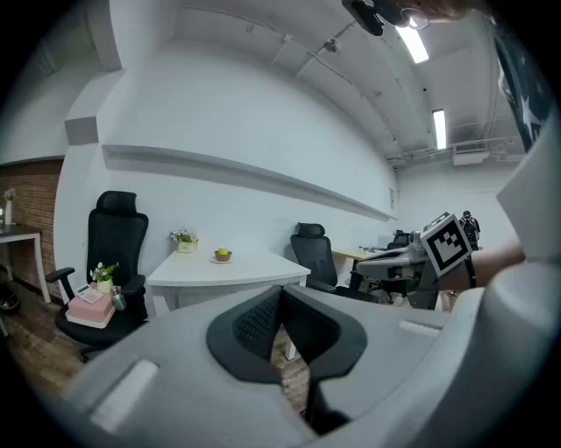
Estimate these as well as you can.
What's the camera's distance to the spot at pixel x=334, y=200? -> 173.6 cm
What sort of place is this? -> An office-like indoor room
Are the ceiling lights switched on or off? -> The ceiling lights are switched on.
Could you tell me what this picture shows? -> A wide fisheye view from a gripper shows a white-walled room with black office chairs, a white table with flowers and a small dish on it, and another device with a black-and-white square marker on the right.
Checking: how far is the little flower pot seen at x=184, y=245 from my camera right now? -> 80.4 cm
